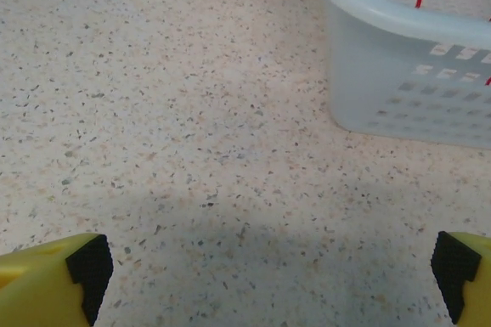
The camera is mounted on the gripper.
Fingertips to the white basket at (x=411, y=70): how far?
3.6 in
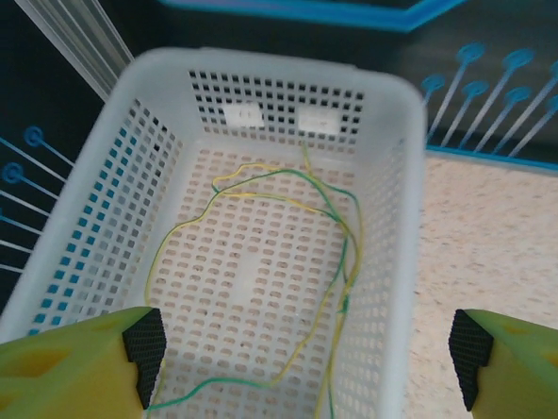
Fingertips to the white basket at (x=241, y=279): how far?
10.4 in
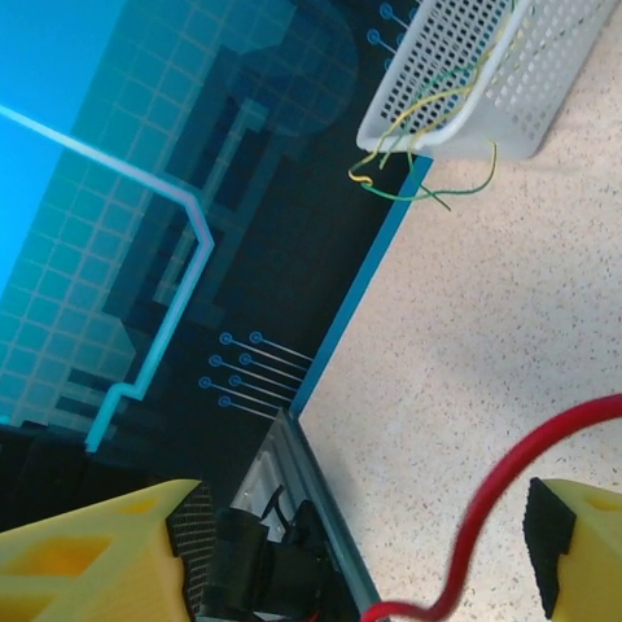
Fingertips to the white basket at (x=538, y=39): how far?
17.3 in
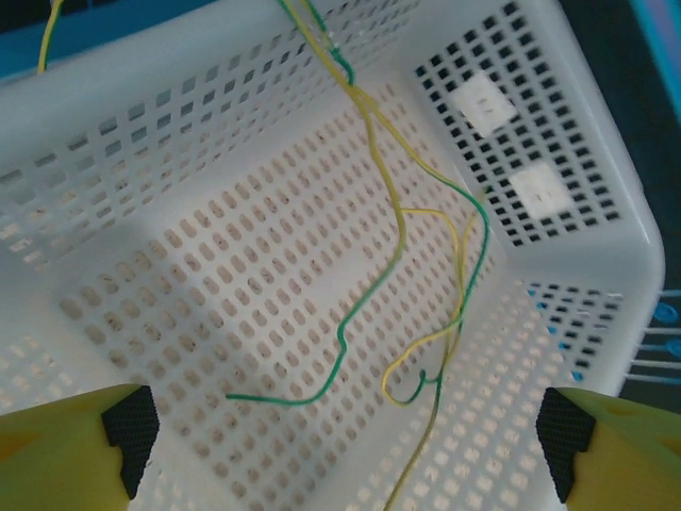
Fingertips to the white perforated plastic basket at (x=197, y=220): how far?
6.4 in
